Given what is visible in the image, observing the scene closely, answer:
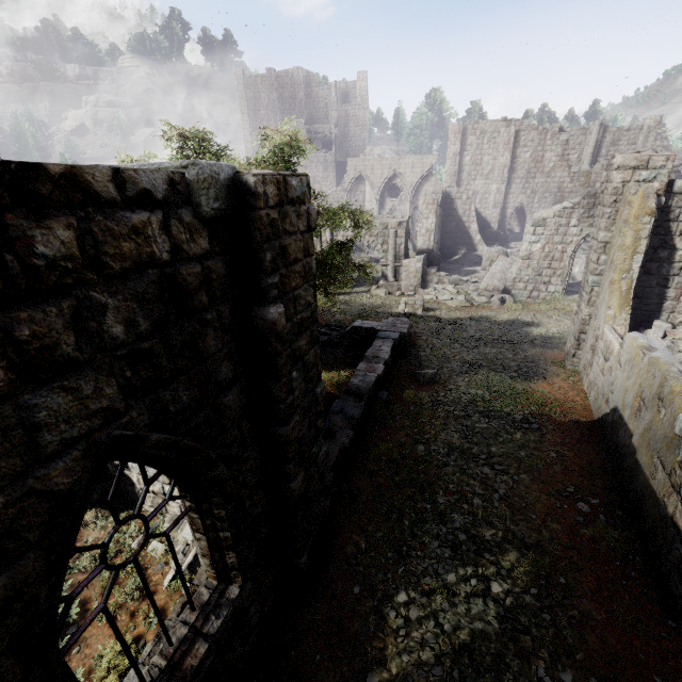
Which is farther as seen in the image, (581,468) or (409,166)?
(409,166)

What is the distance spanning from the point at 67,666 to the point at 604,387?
12121 millimetres

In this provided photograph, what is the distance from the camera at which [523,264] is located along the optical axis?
67.8 ft

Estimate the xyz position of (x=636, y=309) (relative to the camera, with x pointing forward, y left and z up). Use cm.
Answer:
(1180, -1024, 109)

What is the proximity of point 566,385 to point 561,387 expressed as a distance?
0.99 feet

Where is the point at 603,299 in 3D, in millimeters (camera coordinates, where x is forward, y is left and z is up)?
(11180, -8612, 1345)

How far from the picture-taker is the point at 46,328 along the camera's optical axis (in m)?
2.04

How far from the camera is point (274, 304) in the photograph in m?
3.89

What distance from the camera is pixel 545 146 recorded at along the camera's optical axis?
33594mm

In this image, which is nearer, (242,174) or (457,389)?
(242,174)

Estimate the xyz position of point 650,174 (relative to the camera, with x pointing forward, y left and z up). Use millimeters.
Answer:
(10188, -9248, 4982)

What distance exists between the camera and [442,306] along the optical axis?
20.8 m

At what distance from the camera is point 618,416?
8570 mm

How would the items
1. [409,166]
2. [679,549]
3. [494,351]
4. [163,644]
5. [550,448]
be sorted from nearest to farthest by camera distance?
[163,644], [679,549], [550,448], [494,351], [409,166]

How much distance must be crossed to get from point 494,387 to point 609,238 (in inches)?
239

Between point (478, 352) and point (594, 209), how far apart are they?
37.3 feet

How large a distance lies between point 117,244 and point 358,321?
1342 centimetres

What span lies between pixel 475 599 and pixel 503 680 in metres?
1.05

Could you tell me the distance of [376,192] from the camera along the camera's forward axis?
4034 cm

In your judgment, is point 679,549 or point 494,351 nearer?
point 679,549

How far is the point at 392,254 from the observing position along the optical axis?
23.2 metres

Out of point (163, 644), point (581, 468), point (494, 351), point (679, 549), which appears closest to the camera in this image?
point (163, 644)

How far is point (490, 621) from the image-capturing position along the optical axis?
5461 mm
